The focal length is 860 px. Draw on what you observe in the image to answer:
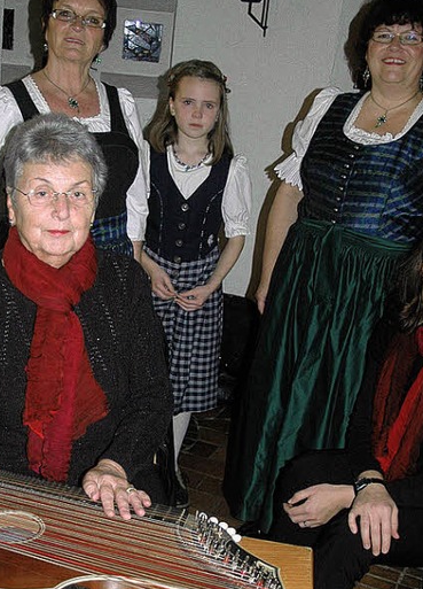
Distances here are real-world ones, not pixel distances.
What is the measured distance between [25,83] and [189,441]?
64.5 inches

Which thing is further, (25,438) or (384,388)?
(384,388)

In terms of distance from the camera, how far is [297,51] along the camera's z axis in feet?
13.8

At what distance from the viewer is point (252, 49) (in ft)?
14.3

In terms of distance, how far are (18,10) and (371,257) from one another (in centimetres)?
275

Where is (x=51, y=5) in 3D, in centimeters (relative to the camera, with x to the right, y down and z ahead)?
(-43, -77, 237)

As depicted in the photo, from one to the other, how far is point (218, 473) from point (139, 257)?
3.08 ft

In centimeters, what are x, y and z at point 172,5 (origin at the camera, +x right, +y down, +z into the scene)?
(-20, -145, 451)

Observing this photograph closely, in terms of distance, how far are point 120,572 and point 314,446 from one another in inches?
52.8

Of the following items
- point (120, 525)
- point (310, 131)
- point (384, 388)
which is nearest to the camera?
point (120, 525)

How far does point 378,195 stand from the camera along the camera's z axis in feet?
7.77

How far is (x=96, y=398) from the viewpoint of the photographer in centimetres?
175

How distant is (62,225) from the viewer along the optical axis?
1.67 m

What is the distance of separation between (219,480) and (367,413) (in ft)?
3.47

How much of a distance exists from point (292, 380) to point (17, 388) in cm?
104

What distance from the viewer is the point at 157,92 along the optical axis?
15.3ft

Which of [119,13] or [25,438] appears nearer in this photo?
[25,438]

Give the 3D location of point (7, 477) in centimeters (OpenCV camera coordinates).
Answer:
(-36, 32, 148)

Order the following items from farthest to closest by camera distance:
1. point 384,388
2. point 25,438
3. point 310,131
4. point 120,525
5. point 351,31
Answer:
point 351,31 > point 310,131 > point 384,388 > point 25,438 > point 120,525

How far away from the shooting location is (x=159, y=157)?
282 centimetres

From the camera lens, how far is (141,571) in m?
1.25

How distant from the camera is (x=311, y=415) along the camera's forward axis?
252cm

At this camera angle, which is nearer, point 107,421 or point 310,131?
point 107,421
